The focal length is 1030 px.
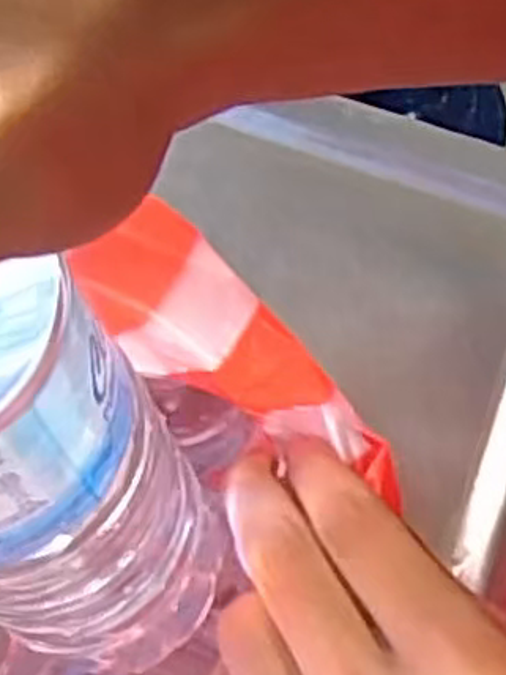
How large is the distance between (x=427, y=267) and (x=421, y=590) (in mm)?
315

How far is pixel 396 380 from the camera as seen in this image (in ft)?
1.647

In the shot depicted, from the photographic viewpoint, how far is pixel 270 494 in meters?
0.268

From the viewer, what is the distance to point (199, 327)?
0.269 m

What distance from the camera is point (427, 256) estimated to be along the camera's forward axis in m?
0.534

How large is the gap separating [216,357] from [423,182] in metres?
0.306

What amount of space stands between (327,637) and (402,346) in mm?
286

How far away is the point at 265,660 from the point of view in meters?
0.246

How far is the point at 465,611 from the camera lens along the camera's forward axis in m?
0.230

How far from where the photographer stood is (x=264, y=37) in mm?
197

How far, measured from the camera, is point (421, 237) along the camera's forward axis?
53.8 centimetres

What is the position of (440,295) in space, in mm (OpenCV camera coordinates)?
(95, -22, 526)

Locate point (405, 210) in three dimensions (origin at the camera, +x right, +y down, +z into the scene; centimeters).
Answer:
(8.1, -6.8, 54.2)

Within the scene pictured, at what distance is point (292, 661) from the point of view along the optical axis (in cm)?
24.1

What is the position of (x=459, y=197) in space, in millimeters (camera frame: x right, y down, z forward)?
(110, -75, 544)
